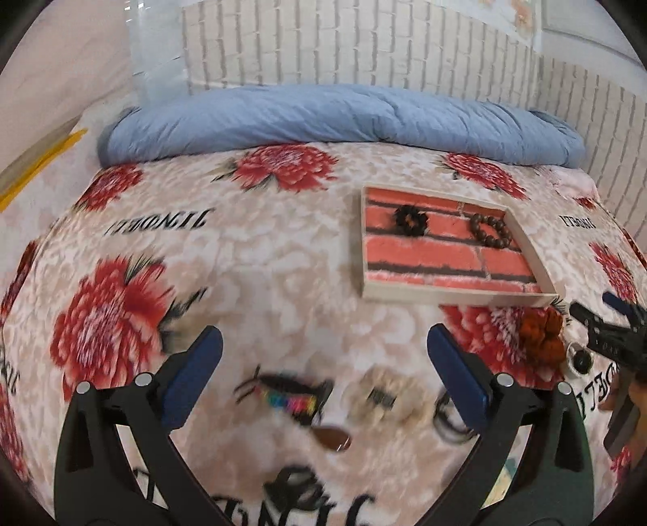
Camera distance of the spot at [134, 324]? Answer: Around 24.7 cm.
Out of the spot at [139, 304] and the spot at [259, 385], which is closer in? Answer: The spot at [259, 385].
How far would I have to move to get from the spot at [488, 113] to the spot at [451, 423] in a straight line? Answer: Around 100.8 cm.
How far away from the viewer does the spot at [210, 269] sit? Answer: Around 32.5 cm.
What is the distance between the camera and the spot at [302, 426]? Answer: Around 19.4 cm.
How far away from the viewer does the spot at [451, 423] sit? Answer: Around 18.8 cm.
